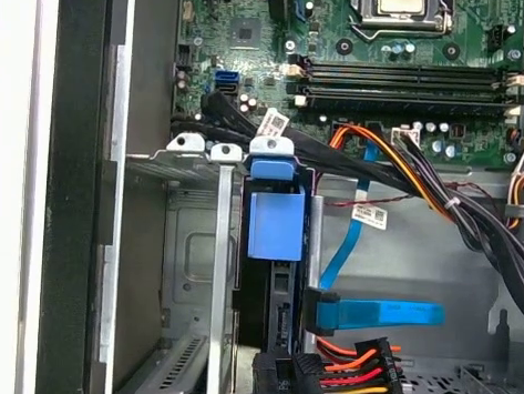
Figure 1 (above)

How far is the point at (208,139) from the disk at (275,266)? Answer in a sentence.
They're about 12.4 centimeters apart.

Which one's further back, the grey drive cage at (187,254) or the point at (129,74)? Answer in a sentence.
That would be the grey drive cage at (187,254).

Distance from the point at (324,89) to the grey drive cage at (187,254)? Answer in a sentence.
The distance is about 15.6 centimeters.

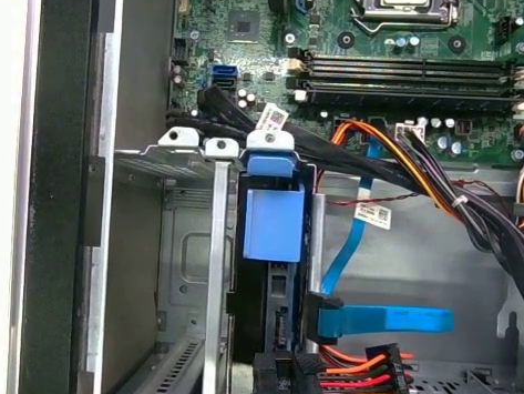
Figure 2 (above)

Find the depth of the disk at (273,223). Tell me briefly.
16.3 centimeters.

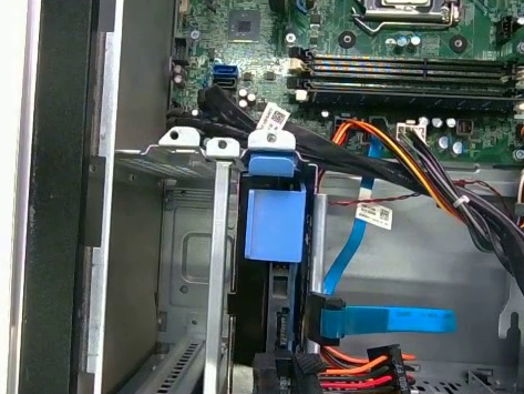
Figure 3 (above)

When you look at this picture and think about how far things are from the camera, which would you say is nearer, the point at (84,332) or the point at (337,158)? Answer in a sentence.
The point at (84,332) is nearer the lens.

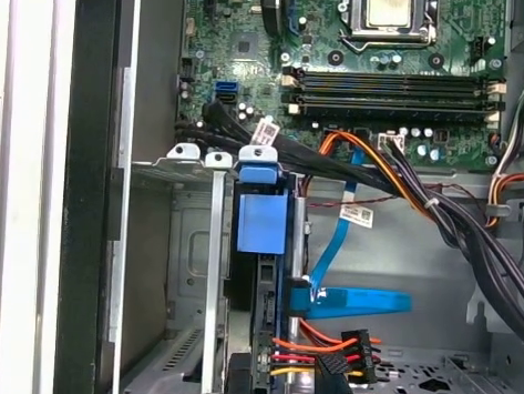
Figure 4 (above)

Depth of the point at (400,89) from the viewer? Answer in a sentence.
It's roughly 32.8 centimeters from the lens.

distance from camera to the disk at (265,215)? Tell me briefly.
Around 19.9 centimeters.

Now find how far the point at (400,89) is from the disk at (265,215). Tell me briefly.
About 18.7 centimeters.

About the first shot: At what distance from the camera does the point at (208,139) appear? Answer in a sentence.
I'd estimate 27.6 centimeters.

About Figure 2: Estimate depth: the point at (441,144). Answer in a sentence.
The depth is 29.3 centimeters.

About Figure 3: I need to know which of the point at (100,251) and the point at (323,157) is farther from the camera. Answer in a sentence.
My answer is the point at (323,157).

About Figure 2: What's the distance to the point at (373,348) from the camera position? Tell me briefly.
Depth: 17.9 centimeters.

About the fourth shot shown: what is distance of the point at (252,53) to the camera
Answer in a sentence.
I'd estimate 34.5 centimeters.

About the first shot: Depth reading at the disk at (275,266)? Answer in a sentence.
I'd say 17.8 centimeters.

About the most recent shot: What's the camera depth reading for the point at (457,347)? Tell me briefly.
Somewhere near 34.2 centimeters.

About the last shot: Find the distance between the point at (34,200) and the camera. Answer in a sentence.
The camera is 37.4 centimeters from the point at (34,200).

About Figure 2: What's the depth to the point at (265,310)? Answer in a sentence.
It's 16.8 centimeters away.

